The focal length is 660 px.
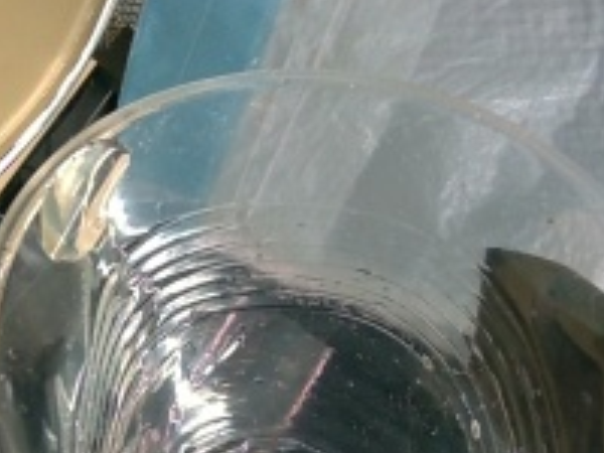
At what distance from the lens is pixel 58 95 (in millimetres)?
132

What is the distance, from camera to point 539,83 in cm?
13.4

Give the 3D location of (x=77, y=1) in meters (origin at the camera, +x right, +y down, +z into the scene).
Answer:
(-0.045, -0.045, 0.130)

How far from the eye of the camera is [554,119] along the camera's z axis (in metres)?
0.129

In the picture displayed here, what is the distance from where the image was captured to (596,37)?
0.449ft

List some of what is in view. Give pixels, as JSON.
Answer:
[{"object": "cup", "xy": [312, 388]}]

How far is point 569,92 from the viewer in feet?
0.454

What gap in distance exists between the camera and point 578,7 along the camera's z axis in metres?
0.134

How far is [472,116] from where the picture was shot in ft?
0.396

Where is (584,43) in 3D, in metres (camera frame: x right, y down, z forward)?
(0.056, -0.036, 0.137)

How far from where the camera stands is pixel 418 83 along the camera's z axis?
0.409 feet
